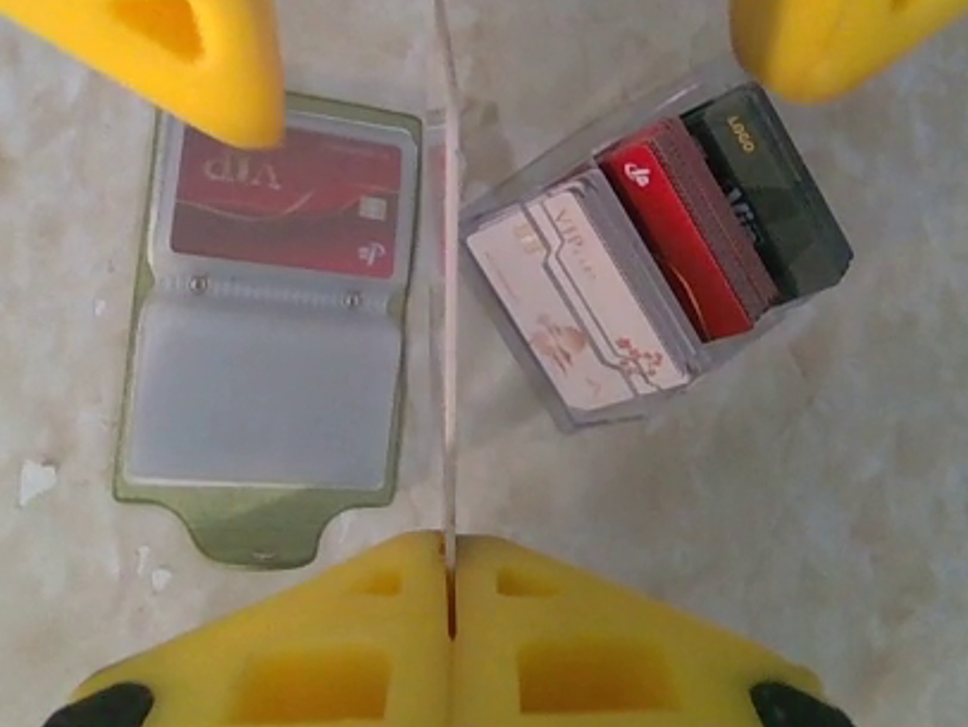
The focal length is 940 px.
To reach the red card at x=313, y=203, which way would the white VIP card at x=563, y=287 need to slide across the image, right or left?
Left
if the fingers only open to 0.02 meters, is the red card at x=313, y=203 too wide for them? Write 1 for yes and 0 for no.
1
